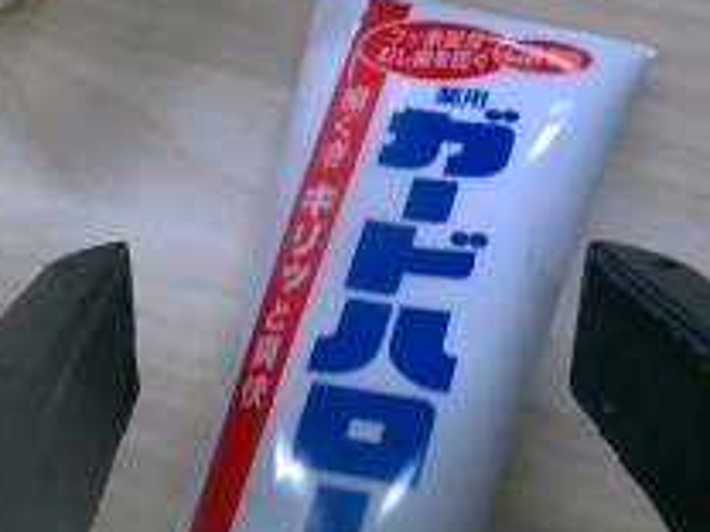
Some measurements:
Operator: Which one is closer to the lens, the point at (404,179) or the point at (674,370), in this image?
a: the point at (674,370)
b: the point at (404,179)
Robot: a
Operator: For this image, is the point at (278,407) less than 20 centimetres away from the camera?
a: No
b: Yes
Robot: b
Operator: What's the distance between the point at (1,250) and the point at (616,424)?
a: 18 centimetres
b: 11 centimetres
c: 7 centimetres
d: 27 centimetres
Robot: b
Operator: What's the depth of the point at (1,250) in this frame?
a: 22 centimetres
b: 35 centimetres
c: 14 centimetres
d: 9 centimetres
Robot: c
